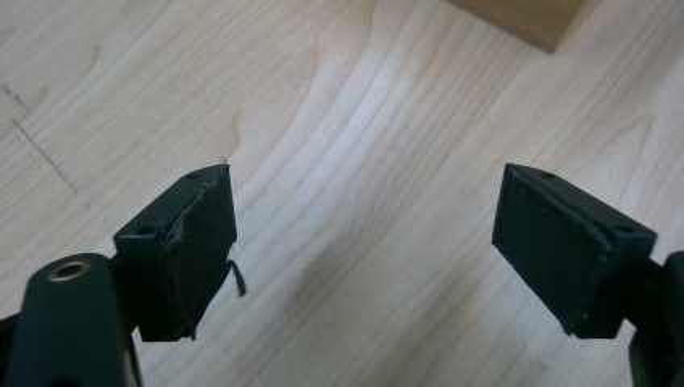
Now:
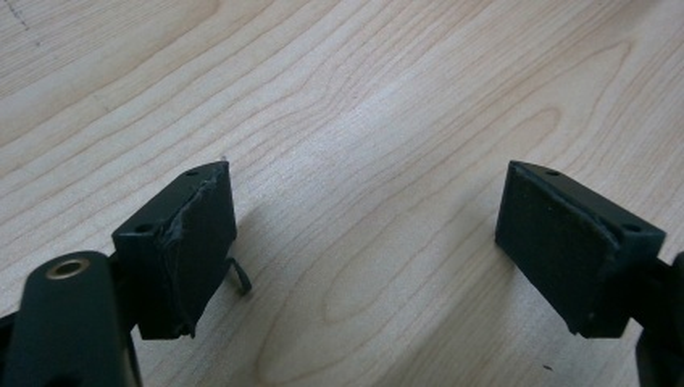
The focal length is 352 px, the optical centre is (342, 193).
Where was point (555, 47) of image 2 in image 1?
[572, 137]
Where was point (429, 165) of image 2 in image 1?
[464, 293]
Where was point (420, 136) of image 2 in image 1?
[451, 261]
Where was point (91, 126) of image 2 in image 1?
hidden
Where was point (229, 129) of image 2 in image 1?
[273, 278]
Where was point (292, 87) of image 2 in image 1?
[323, 224]
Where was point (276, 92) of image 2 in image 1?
[309, 231]
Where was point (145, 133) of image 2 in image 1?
hidden
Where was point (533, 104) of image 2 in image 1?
hidden
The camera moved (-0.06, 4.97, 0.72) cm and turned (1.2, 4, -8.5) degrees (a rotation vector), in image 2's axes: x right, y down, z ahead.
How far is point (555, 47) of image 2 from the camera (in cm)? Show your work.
Same point in image 1: (572, 137)
Lens distortion: small
Without the rotation = (572, 137) rotated by (-1.2, -4, 8.5) degrees = (543, 178)
Disparity in y = 178 - 47 = 131 px
Pixels from centre = 178 - 193 = -15 px
Depth = (focal length × move down - pixels from centre × move ahead) / disparity = (352 × 4.97 - (-15) × 0.72) / 131 = (1749.44 - (-10.8)) / 131 = 1760.24 / 131 = 13.4 cm
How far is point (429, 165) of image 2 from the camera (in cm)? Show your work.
Same point in image 1: (464, 293)
Lens distortion: small
Without the rotation = (464, 293) rotated by (-1.2, -4, 8.5) degrees = (422, 314)
Disparity in y = 314 - 165 = 149 px
Pixels from centre = 314 - 193 = 121 px
Depth = (focal length × move down - pixels from centre × move ahead) / disparity = (352 × 4.97 - 121 × 0.72) / 149 = (1749.44 - 87.12) / 149 = 1662.32 / 149 = 11.2 cm
